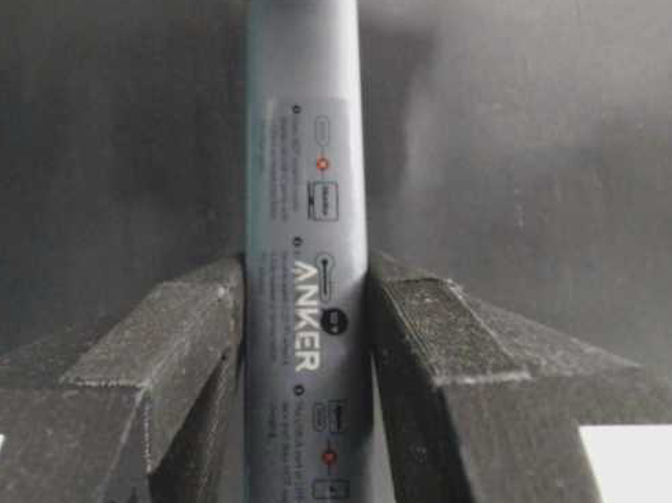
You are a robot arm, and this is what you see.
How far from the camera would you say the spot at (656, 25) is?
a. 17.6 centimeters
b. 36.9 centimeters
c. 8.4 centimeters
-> a
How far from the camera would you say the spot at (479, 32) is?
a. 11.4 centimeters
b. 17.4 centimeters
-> b
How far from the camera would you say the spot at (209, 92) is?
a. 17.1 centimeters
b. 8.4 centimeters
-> a
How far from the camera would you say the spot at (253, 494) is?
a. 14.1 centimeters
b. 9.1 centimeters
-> a
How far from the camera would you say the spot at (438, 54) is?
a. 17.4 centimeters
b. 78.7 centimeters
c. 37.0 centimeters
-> a
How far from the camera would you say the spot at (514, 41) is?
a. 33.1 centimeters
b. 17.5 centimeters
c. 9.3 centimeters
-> b
